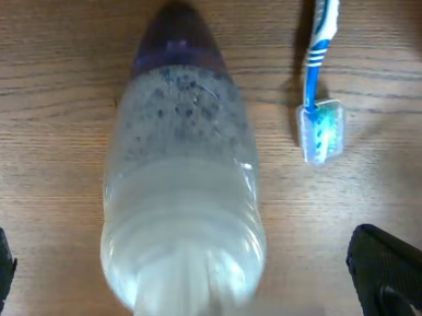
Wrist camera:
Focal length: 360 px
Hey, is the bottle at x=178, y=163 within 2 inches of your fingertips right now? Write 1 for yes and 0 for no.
1

